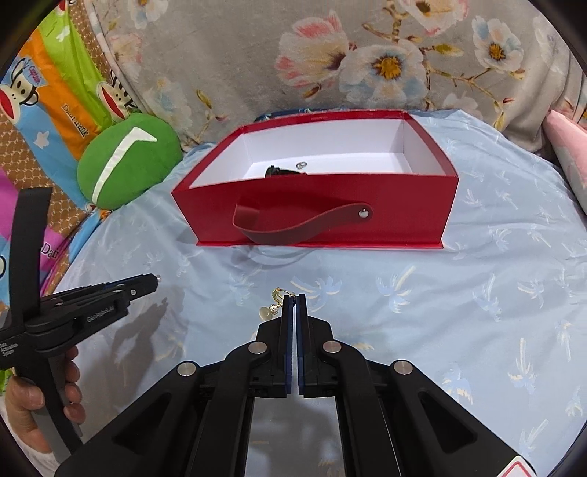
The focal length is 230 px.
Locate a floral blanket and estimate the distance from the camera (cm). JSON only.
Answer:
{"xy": [256, 55], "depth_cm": 38.3}

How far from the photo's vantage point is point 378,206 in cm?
21.0

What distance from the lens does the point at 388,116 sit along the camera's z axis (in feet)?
1.101

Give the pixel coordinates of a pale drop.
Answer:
(265, 313)

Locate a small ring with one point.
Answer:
[301, 165]

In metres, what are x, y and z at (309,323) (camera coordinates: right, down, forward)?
(0.006, 0.033, 0.095)

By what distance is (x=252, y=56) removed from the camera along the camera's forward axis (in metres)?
0.385

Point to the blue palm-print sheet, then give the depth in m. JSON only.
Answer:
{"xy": [458, 312], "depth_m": 0.167}

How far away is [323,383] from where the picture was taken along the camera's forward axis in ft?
0.210

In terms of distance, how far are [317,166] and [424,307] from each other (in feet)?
1.010

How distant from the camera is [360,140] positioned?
0.384 metres

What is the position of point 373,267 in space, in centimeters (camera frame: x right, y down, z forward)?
(8.1, 2.1, 22.6)

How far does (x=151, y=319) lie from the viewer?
0.230 meters

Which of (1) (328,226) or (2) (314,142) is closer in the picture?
(1) (328,226)

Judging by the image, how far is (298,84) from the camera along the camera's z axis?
1.468ft

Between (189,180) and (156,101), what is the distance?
0.503m

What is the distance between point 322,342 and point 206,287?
8.14 inches

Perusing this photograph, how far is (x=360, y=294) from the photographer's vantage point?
0.208 meters

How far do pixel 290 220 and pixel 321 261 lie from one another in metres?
0.056

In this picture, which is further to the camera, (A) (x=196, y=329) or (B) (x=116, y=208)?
(B) (x=116, y=208)

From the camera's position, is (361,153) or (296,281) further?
(361,153)
